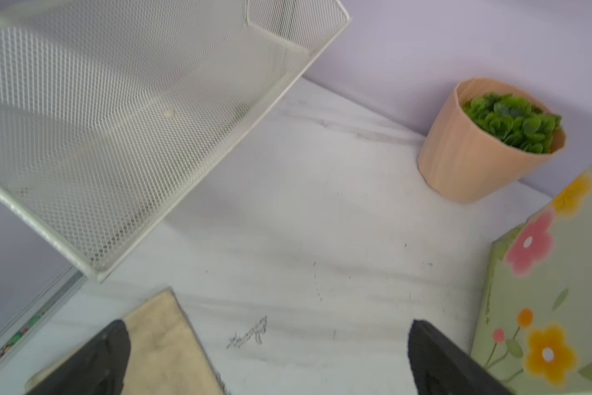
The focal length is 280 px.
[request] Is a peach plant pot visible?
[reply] Yes
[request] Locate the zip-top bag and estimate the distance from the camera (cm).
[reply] Not in frame
